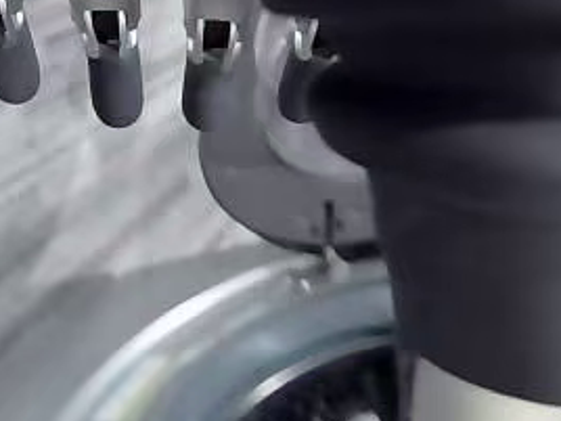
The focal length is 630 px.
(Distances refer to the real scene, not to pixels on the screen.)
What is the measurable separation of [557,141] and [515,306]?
0.017 metres

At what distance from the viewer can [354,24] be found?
2.15 inches

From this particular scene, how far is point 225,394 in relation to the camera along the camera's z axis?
55.6 cm

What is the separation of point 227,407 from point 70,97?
0.499m

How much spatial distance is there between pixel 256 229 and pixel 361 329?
0.529 ft

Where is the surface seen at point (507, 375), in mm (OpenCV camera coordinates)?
(21, 16, 62)

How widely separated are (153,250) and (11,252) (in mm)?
224

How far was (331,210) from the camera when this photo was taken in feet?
2.042

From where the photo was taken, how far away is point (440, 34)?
0.168 ft

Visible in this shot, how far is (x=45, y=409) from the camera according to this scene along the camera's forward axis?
0.604 meters

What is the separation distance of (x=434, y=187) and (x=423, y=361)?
0.91 inches

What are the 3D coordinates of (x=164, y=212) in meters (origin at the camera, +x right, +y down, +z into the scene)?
(-0.177, 0.003, 0.943)

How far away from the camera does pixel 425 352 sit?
69 mm

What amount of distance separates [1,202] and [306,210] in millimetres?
368

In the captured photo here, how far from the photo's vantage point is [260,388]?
0.573 meters

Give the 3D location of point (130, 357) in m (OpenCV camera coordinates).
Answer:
(-0.151, 0.147, 0.626)

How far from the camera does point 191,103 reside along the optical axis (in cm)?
18.8

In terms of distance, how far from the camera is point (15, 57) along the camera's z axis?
16.1 cm
